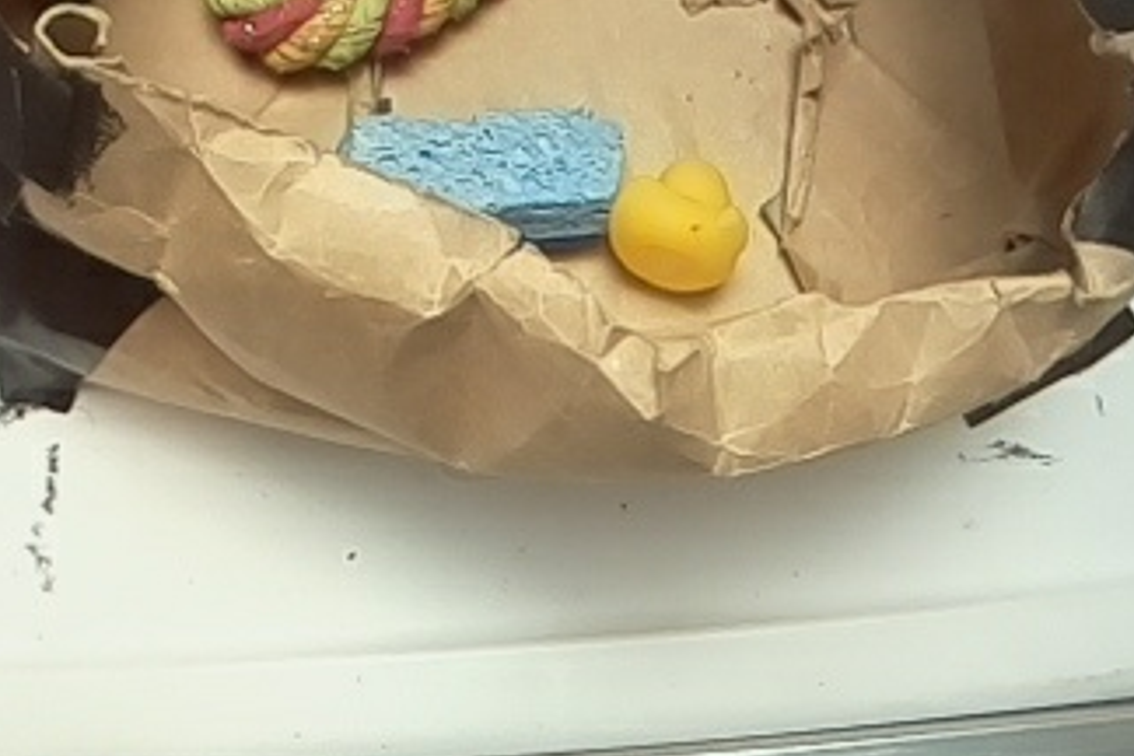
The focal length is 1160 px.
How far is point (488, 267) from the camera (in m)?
0.180
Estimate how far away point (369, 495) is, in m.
0.281
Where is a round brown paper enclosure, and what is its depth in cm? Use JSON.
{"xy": [407, 355], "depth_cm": 18.9}
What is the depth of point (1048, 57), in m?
0.275
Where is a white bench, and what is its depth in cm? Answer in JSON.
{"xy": [516, 624], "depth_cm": 27.9}
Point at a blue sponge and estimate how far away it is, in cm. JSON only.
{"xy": [488, 166], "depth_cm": 26.7}
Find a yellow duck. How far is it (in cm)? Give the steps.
Location: (677, 229)
Endpoints: (607, 229), (747, 229)
Span in the image = 747 - 607 = 140 px
Physical span ≈ 3.3 cm
Distance from the camera = focal length × physical span / span in the image = 1160 × 3.3 / 140 = 27.3 cm
